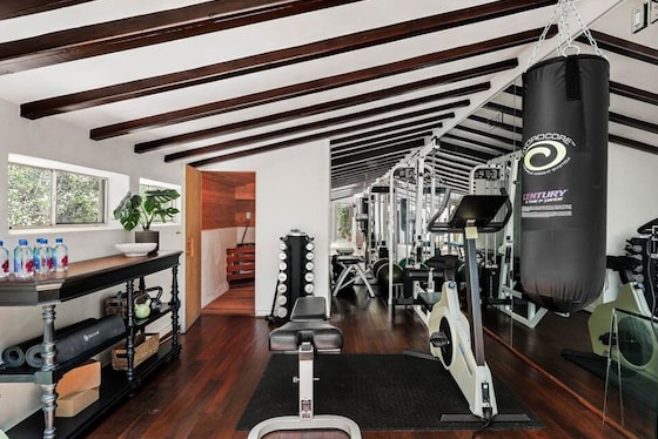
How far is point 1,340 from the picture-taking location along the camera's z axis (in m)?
2.48

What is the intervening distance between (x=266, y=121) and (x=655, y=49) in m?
3.02

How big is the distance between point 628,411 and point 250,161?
4.69 metres

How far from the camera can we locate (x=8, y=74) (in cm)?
211

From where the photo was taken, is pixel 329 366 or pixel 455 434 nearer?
pixel 455 434

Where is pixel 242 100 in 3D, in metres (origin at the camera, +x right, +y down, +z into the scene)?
(-0.68, -0.94, 3.27)

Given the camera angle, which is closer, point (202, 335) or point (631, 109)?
point (631, 109)

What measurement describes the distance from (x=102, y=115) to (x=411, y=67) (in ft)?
7.82

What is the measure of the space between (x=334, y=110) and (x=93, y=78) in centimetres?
229

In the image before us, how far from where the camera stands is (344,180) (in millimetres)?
11024

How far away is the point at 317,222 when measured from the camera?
5.53 meters

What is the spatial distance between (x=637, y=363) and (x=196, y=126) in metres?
3.82

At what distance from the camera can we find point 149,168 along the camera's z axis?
4301 mm

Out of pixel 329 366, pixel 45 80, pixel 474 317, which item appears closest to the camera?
pixel 45 80

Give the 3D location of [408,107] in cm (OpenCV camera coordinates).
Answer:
(93, -130, 472)

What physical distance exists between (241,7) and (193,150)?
3014mm

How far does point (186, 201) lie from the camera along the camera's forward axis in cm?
500

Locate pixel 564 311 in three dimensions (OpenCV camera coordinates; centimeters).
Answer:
(107, 42, 181)

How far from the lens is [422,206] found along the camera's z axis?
5.47 m

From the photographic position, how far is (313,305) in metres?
2.92

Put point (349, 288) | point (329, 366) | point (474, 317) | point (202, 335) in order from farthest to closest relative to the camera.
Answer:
point (349, 288), point (202, 335), point (329, 366), point (474, 317)

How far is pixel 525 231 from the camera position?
6.06ft

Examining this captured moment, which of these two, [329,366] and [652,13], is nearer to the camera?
[652,13]
